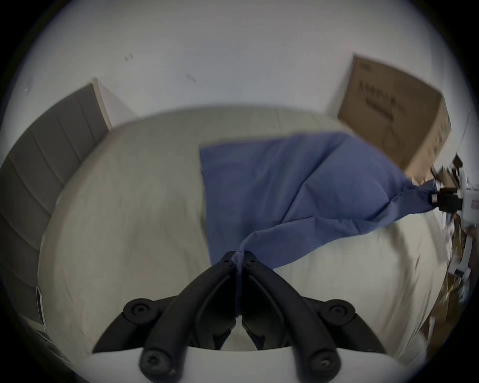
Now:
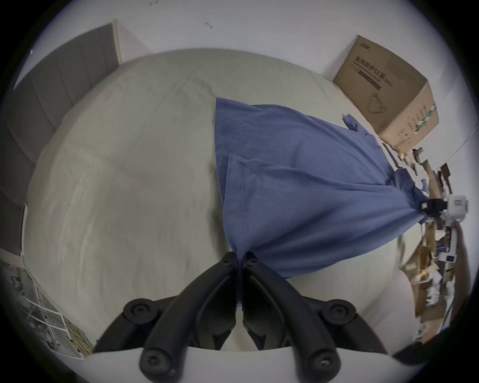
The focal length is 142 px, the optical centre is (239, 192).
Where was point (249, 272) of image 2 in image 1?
on the gripper
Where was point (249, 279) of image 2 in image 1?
on the gripper
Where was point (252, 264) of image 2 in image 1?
on the gripper
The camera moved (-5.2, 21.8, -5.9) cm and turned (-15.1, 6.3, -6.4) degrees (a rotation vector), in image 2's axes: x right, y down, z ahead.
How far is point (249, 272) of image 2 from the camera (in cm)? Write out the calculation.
Match in image 1: it moves with the camera, so can't triangulate
Estimated depth ≈ 7.9 cm
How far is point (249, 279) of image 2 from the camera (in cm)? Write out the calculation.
Match in image 1: it moves with the camera, so can't triangulate
Estimated depth ≈ 7.7 cm
